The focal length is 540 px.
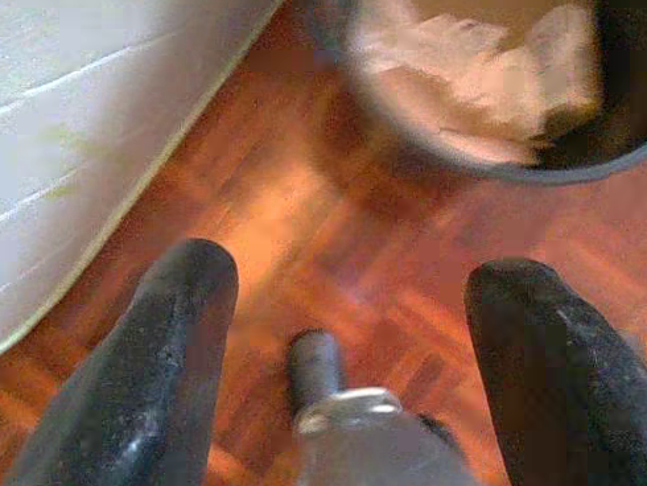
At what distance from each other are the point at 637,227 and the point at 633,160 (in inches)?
13.89

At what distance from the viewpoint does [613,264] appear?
648 millimetres

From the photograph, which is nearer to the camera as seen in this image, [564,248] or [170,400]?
[170,400]

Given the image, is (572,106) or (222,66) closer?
(572,106)

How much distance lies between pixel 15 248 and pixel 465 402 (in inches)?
20.18

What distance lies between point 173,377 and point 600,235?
68.1 cm

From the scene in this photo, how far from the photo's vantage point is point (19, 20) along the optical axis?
0.292 metres

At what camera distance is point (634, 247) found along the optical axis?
647mm

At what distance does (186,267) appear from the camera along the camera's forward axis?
0.285 ft

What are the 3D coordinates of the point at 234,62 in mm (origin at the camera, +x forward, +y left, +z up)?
(625, 105, 211)

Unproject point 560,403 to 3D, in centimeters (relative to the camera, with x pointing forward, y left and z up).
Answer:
(6.9, -3.0, -2.1)

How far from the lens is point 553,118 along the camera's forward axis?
1.510 feet

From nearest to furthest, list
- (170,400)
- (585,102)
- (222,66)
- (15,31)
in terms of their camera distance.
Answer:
(170,400), (15,31), (585,102), (222,66)

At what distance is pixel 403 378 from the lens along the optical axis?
0.647 meters

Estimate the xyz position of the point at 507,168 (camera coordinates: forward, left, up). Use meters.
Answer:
(0.375, -0.128, 0.052)

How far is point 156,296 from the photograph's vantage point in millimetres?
77

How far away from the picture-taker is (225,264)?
0.096 metres

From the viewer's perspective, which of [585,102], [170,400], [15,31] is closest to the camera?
[170,400]

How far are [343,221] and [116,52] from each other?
325 mm

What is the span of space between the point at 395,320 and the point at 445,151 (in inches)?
11.13

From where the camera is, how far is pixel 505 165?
37.7cm

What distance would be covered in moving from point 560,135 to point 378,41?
0.594ft
